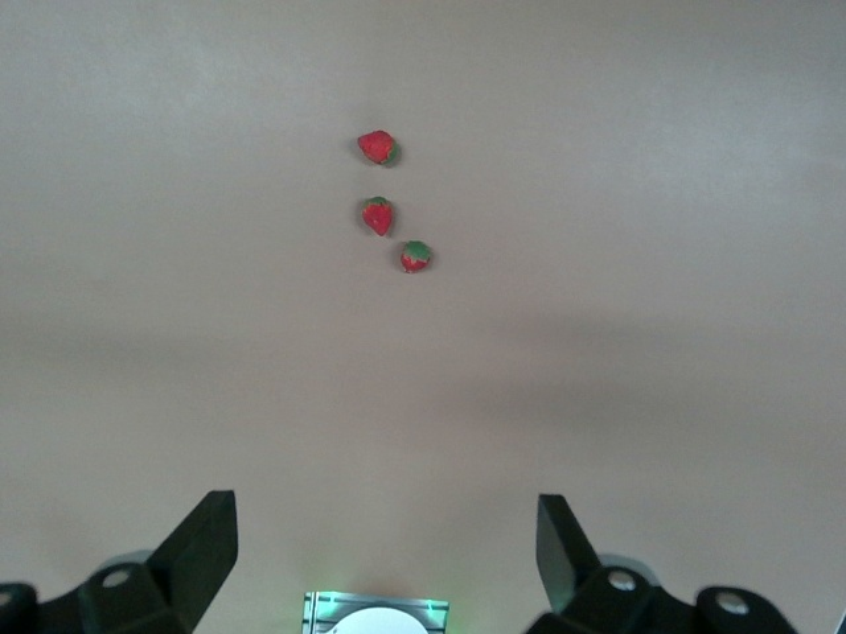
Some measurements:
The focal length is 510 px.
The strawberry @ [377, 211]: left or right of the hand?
left
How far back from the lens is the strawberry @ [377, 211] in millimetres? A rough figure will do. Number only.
527
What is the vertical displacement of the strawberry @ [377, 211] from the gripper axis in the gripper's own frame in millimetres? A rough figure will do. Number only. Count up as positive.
127
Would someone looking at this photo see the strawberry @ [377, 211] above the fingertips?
yes
